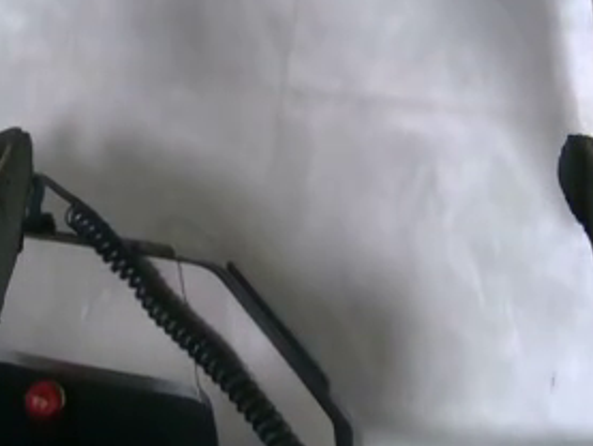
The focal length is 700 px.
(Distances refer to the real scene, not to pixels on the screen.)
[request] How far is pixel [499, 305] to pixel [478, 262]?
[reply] 51 mm
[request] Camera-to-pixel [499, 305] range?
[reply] Roughly 780 mm.
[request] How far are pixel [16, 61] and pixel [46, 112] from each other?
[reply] The distance is about 79 mm.
